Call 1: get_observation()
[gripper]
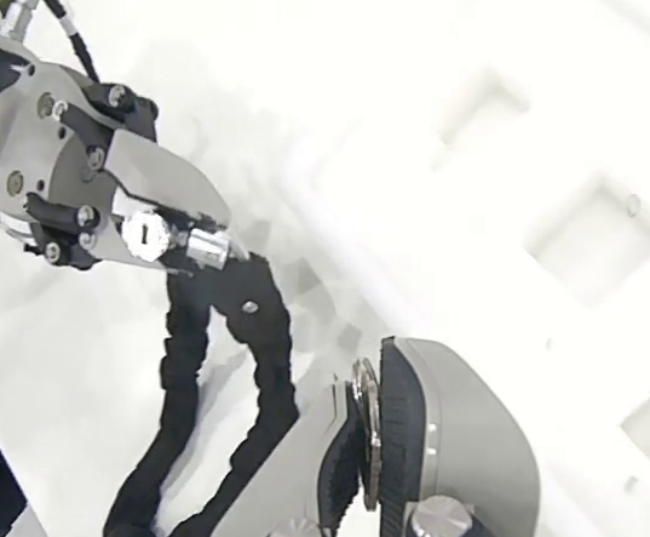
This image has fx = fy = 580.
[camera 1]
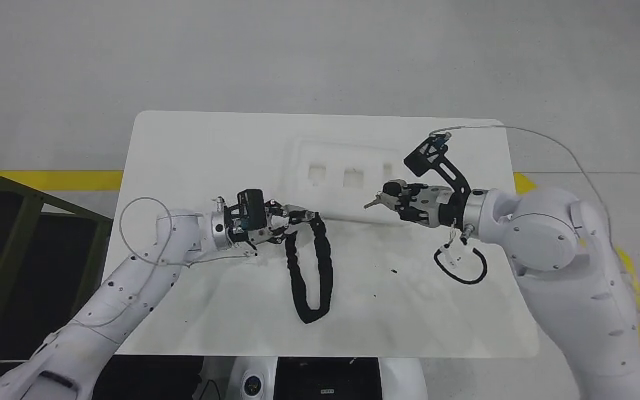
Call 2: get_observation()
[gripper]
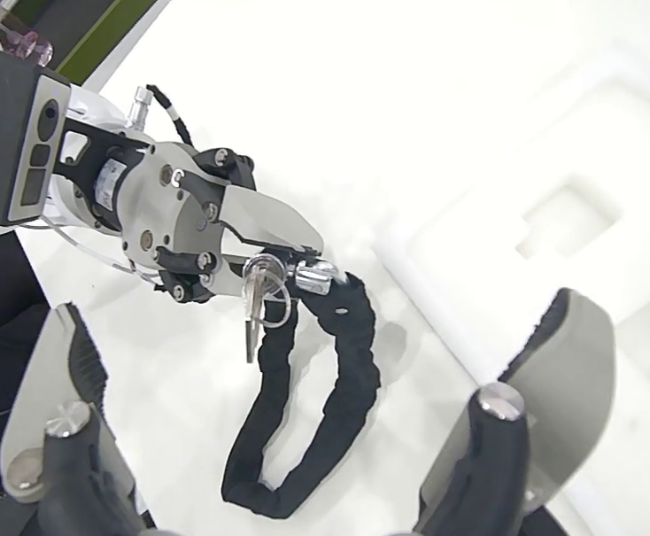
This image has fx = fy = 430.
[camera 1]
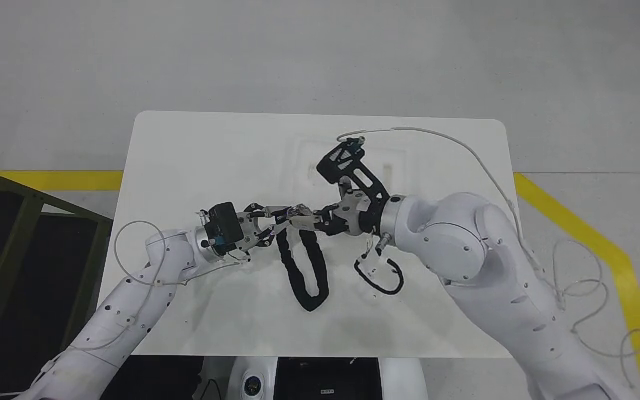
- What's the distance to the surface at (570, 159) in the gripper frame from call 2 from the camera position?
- 28 cm
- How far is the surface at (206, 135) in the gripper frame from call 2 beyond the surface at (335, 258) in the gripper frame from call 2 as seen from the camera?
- 8 cm
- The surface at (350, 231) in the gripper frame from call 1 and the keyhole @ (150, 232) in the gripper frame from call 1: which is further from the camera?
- The surface at (350, 231) in the gripper frame from call 1
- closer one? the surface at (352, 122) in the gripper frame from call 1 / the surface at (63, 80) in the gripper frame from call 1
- The surface at (63, 80) in the gripper frame from call 1
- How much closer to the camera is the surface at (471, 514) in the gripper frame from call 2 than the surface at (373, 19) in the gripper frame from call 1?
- 35 cm
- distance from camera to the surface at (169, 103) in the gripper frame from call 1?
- 49 cm
